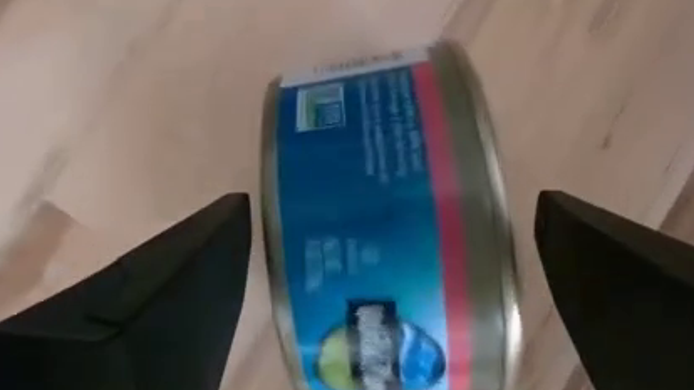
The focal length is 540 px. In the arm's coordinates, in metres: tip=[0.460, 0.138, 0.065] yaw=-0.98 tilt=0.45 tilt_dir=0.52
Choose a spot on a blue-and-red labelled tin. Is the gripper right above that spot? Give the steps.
Blue-and-red labelled tin: pixel (393, 270)
Where the gripper would land: (400, 212)
Error right in the picture: about -0.003 m
Error up in the picture: about -0.009 m
Picture right, in the arm's axes = (cos(yaw), sin(yaw)) = (cos(-0.98), sin(-0.98)) = (0.557, -0.830)
Picture up, in the arm's axes = (-sin(yaw), cos(yaw)) = (0.830, 0.557)
Move = error right * picture right + error up * picture up = -0.003 * (0.557, -0.830) + (-0.009) * (0.830, 0.557) = (-0.009, -0.003) m
Target = tip + move = (0.460, 0.138) + (-0.009, -0.003) = (0.451, 0.135) m
Length of the move = sqrt((-0.009)^2 + (-0.003)^2) = 0.009 m
Lined up (within 0.02 m)? 0.009 < 0.02, so yes
